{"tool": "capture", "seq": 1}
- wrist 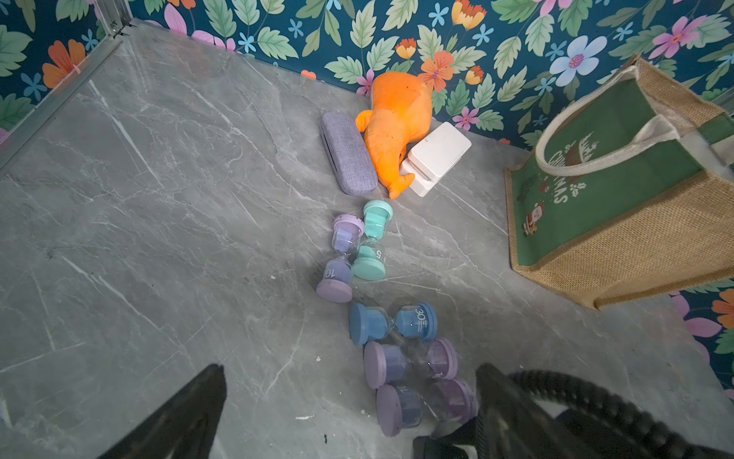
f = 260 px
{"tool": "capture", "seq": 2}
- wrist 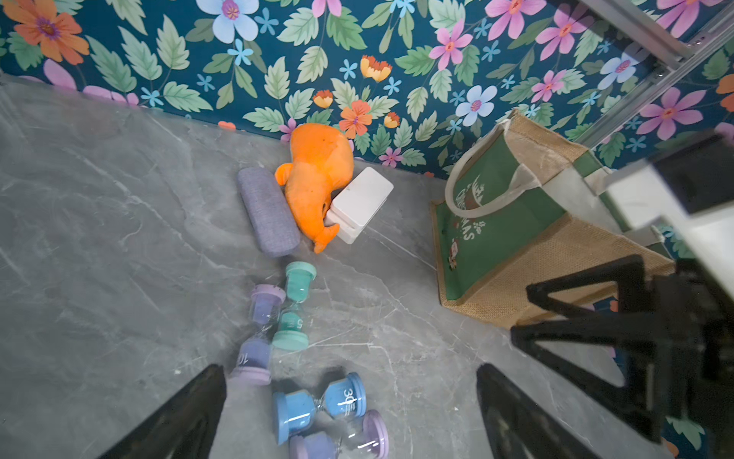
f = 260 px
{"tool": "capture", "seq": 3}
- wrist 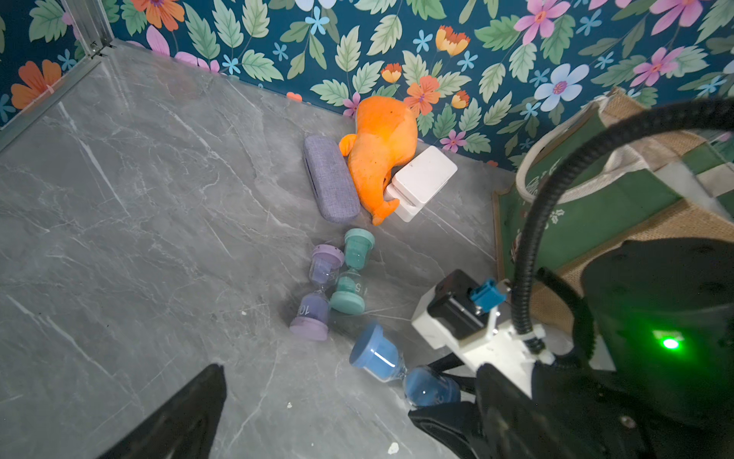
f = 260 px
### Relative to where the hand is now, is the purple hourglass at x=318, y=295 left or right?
left

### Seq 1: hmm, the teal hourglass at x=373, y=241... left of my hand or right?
right

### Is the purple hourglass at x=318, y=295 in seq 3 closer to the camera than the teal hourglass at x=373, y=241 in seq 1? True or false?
true

